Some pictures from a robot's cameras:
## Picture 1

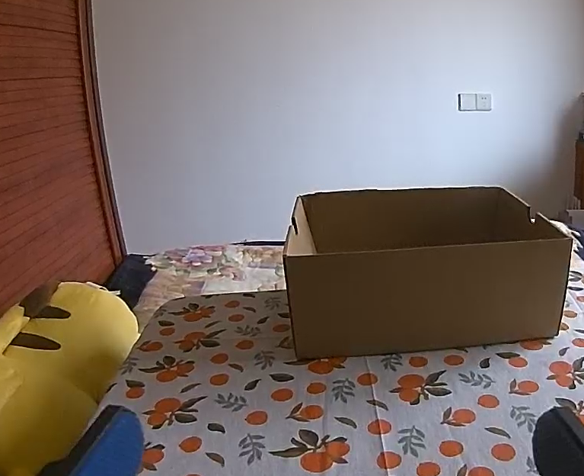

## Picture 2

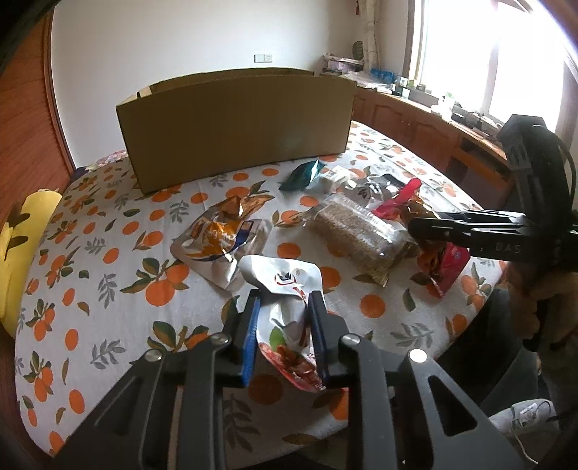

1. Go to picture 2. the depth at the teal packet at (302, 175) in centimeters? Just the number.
24.7
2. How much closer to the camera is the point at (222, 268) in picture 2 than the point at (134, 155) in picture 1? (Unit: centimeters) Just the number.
209.9
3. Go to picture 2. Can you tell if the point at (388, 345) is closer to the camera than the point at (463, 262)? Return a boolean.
true
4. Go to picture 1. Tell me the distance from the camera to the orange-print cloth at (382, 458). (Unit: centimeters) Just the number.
34.2
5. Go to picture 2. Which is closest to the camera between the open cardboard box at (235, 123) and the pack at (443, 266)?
pack
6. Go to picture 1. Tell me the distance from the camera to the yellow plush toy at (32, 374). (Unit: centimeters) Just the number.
60.4
